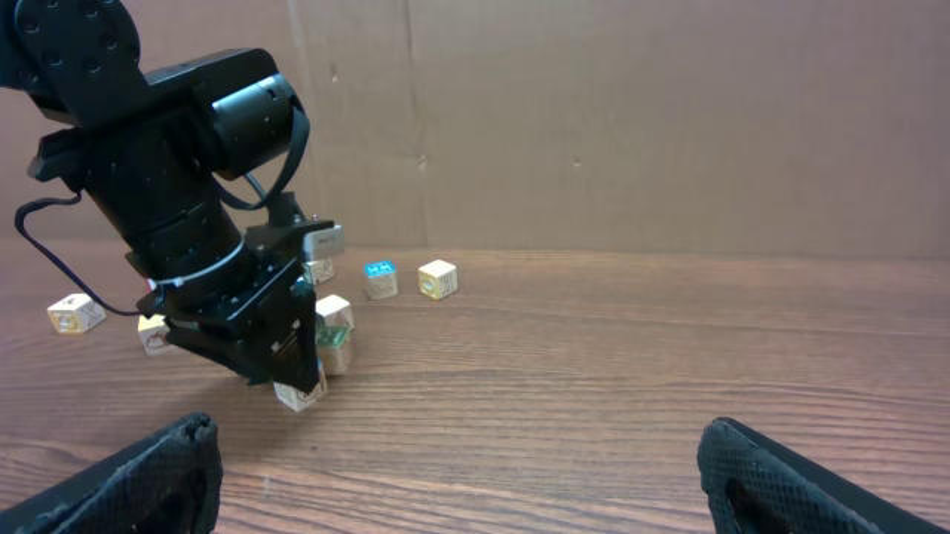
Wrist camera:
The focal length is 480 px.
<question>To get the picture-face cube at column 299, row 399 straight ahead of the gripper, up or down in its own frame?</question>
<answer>down</answer>
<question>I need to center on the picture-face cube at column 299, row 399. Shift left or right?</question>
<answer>left</answer>
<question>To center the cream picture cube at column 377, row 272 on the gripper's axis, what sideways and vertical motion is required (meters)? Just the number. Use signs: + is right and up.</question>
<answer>[-0.104, -0.154]</answer>
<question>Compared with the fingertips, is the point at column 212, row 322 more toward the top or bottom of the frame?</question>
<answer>Top</answer>
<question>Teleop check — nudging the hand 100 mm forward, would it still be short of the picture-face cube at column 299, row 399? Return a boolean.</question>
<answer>True</answer>
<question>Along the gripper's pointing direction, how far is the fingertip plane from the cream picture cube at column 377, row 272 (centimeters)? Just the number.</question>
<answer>40.1</answer>
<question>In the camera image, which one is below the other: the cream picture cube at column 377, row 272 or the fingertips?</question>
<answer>The fingertips</answer>
